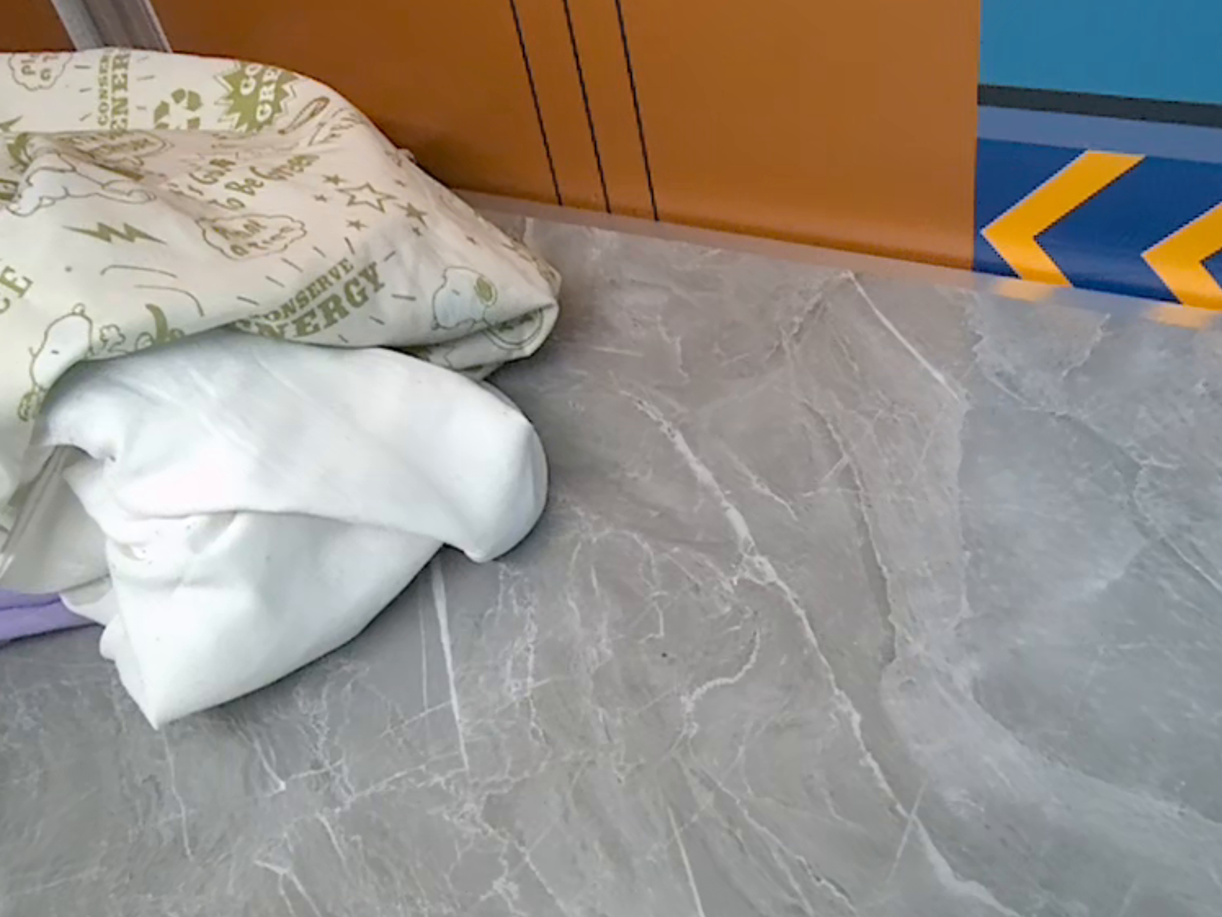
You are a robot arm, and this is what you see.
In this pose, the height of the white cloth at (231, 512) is 102 millimeters.
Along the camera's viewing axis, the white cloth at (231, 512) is 402 millimeters out.
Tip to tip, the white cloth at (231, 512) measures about 174 millimeters.
